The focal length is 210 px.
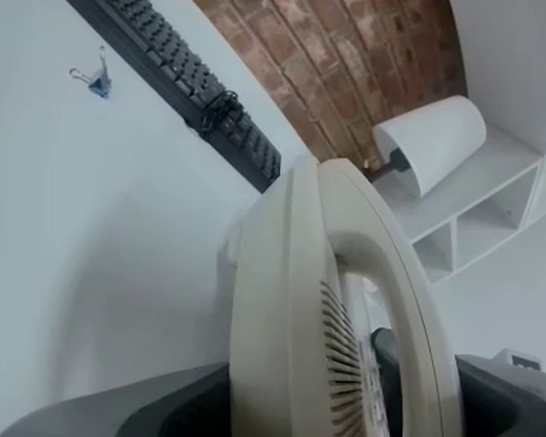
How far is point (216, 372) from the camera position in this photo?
7.6 cm

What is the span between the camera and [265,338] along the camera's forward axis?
2.85 inches

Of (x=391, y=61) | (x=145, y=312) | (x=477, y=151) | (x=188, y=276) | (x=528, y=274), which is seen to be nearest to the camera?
(x=145, y=312)

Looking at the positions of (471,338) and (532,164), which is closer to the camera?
(532,164)

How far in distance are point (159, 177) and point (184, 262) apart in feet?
0.242

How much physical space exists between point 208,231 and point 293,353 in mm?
142

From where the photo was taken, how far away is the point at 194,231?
173 mm

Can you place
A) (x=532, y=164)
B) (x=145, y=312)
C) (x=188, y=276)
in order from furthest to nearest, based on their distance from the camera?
1. (x=532, y=164)
2. (x=188, y=276)
3. (x=145, y=312)

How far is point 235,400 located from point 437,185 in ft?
1.554

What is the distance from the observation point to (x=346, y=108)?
0.483 meters

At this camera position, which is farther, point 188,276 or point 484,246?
point 484,246

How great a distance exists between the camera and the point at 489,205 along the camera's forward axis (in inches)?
18.10

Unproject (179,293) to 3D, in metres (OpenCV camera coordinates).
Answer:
(-0.059, 0.044, 0.131)

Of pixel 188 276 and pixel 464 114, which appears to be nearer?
pixel 188 276

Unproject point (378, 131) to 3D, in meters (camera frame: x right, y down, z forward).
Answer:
(0.178, -0.162, 0.350)

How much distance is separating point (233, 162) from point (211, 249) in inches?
5.94

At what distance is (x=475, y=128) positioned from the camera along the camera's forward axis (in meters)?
0.261

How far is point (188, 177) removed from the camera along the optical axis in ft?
0.682

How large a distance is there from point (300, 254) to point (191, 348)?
0.300 ft

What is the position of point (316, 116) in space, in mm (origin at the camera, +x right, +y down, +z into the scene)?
(91, -243, 493)

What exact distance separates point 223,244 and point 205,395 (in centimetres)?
13.7

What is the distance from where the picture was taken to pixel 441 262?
0.484 metres

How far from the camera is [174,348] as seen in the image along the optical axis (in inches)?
4.18
